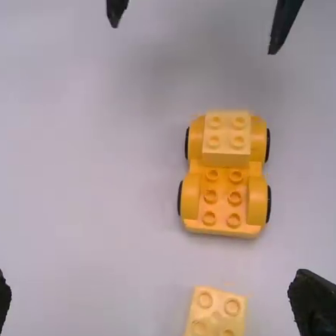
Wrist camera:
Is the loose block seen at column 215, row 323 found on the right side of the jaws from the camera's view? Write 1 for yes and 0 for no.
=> 1
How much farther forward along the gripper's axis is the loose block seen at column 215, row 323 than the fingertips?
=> 1.8 in forward.
